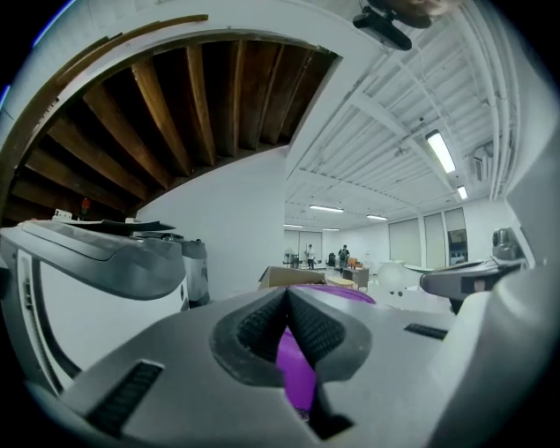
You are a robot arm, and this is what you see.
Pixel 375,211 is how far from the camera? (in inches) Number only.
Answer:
166.8
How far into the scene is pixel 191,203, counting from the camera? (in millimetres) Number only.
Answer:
1263
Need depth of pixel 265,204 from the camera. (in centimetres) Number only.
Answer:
157.6
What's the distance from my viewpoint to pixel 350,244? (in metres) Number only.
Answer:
5.211
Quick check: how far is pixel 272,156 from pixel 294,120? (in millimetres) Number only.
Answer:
534
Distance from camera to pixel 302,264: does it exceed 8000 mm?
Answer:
no
